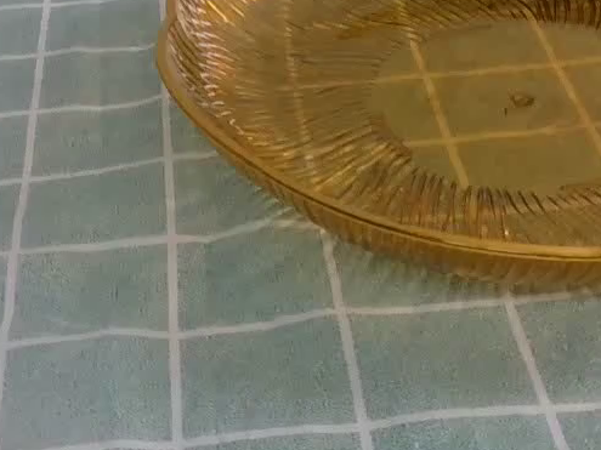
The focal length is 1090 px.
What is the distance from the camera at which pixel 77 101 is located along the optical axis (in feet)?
1.282

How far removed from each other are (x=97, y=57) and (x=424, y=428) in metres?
0.210

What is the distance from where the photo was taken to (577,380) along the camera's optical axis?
286 millimetres

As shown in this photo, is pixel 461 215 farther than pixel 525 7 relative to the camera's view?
No

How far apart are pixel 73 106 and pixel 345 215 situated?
144 millimetres

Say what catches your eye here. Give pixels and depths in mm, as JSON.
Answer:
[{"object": "amber plate", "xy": [276, 181], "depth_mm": 301}]

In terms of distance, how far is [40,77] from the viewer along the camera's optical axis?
405mm

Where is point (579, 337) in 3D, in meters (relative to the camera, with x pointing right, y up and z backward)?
(0.075, -0.031, -0.297)

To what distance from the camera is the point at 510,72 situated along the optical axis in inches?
15.69

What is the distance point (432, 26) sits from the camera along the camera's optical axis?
421 millimetres

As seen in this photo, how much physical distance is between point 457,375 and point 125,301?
0.314 feet

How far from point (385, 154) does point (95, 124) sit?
0.101 metres

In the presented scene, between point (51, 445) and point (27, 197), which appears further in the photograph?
point (27, 197)

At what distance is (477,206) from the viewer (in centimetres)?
34.2

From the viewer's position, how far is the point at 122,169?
0.360 metres

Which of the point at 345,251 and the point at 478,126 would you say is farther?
the point at 478,126

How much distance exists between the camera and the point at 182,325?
30.3cm

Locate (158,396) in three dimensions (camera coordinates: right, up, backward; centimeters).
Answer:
(-3.7, -4.5, -28.4)
